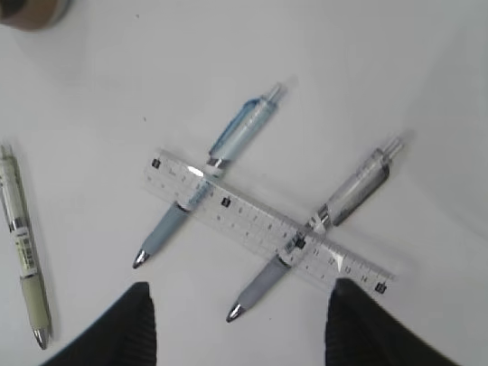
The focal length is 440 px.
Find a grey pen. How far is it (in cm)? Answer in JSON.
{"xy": [371, 173], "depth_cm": 24.1}
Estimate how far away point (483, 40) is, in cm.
22.9
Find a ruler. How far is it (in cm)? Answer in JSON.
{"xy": [237, 216], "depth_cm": 26.4}
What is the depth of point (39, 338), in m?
0.312
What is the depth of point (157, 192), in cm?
28.0
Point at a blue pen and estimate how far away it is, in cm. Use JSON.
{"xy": [257, 110], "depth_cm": 25.4}
